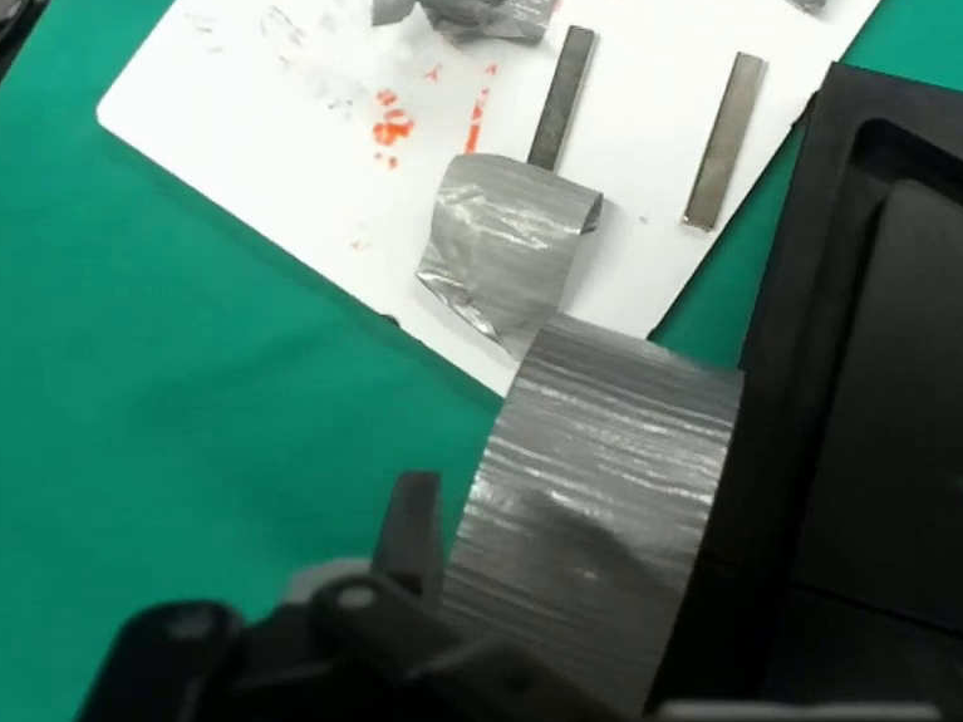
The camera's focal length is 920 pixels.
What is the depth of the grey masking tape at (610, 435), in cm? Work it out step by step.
Real size ≈ 4.9 cm
Edge pixels: (476, 473), (698, 547)
Size in the image = sqrt((698 - 476)^2 + (547 - 473)^2) = 234 px
Depth = focal length * real size / size in the image = 920 * 4.9 / 234 = 19.3 cm
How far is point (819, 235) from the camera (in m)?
0.271
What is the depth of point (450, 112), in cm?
30.6
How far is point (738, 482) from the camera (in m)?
0.262
